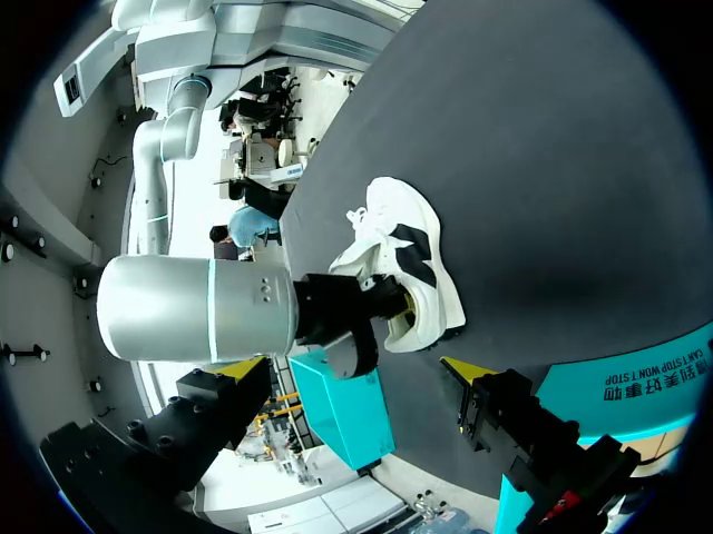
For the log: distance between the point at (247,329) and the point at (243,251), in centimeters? Estimated: 306.0 centimeters.
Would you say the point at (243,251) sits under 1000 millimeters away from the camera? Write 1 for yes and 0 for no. 0
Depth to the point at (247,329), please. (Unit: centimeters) About 17.4 centimeters from the camera.
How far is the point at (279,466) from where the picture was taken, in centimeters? Maybe 247.1 centimeters.
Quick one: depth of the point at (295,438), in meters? It's about 2.478 meters away.
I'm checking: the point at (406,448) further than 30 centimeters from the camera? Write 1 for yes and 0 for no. 1
